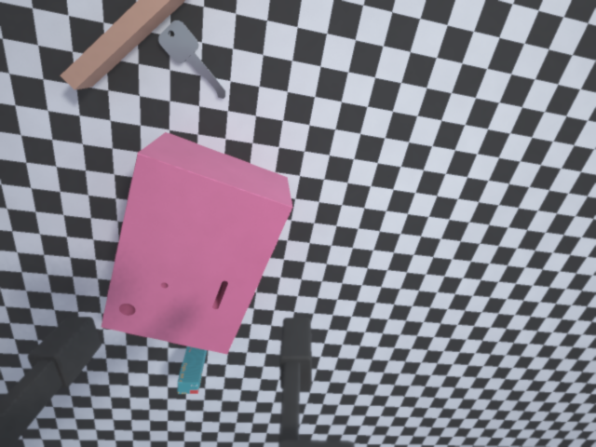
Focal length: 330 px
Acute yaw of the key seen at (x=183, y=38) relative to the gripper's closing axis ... 53 deg
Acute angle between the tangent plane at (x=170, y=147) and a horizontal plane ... 90 deg
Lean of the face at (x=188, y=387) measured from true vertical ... 89 deg
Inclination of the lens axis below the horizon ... 62 deg
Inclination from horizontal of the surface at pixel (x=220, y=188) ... 1 deg
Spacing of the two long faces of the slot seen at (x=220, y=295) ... 5 mm
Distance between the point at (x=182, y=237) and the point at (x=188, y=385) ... 141 mm
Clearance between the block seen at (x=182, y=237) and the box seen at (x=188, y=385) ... 35 mm
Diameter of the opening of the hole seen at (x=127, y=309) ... 11 mm
